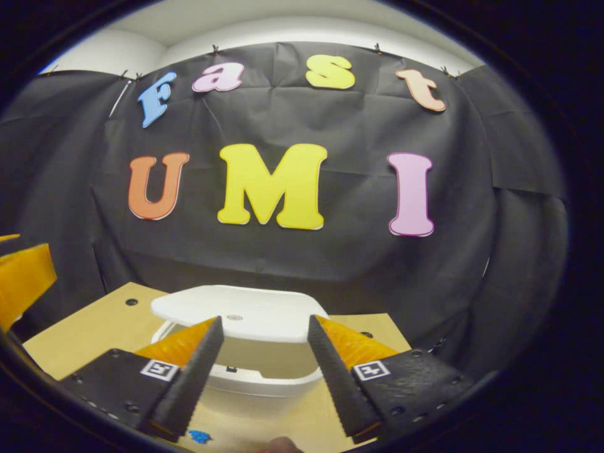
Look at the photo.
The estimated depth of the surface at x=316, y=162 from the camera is 61.0 centimeters.
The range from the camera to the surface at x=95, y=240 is 59.1 centimeters.
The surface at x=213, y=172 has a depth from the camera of 62.0 centimeters.
